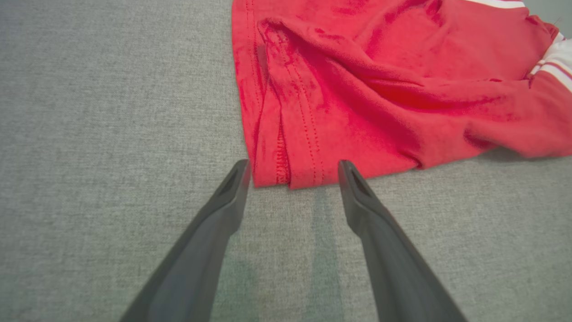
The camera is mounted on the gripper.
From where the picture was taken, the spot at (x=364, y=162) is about 5.4 inches away.
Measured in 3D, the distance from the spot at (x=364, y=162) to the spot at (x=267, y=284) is 3.4 inches.
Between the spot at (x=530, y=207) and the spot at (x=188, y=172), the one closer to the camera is the spot at (x=188, y=172).
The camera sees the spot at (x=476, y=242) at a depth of 5.3 inches.
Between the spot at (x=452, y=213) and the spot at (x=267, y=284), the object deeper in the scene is the spot at (x=452, y=213).
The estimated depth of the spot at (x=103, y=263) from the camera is 3.9 inches.
